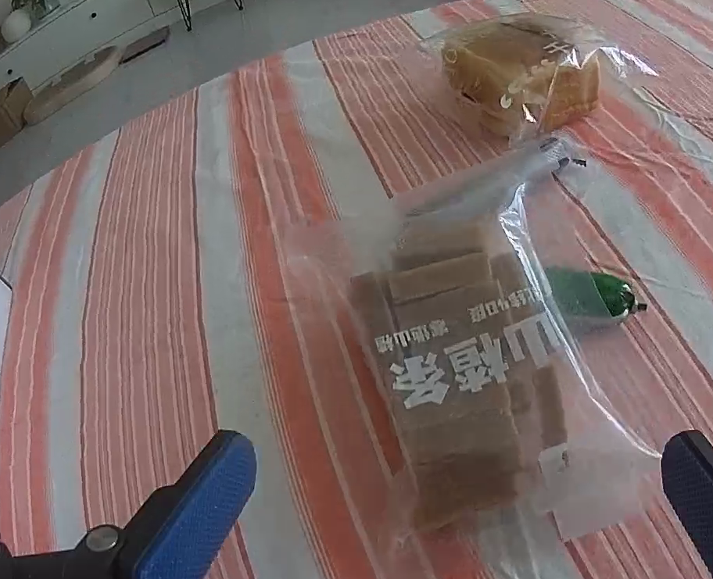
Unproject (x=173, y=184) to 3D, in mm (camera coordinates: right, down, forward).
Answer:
(-126, -70, 305)

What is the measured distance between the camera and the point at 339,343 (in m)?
0.20

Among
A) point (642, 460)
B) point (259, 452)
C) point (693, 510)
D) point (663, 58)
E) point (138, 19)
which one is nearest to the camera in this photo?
point (693, 510)

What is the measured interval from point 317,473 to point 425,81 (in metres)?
0.26

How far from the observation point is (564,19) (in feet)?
0.80

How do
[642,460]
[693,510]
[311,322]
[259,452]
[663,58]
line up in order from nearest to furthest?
[693,510], [642,460], [259,452], [311,322], [663,58]

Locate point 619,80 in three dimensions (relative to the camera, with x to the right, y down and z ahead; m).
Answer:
(0.170, -0.144, 0.266)

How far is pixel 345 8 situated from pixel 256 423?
1.91 metres

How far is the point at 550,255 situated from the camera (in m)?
0.20

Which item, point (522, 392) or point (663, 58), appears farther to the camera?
point (663, 58)

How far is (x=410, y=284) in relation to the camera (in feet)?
0.54

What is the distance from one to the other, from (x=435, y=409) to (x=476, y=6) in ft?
1.25

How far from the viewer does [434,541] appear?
0.15 meters

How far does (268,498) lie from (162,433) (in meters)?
0.06

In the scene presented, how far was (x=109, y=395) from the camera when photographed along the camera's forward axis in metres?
0.22

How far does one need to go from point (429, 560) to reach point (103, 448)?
158mm

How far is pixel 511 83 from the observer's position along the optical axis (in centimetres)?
21.0

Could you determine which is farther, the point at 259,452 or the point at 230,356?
the point at 230,356

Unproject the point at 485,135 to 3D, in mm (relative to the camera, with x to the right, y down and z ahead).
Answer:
(71, -88, 256)

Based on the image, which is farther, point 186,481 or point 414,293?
point 414,293

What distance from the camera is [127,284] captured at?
0.26m

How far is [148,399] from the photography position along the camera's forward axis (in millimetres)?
209

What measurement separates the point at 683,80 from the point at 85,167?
1.567 ft
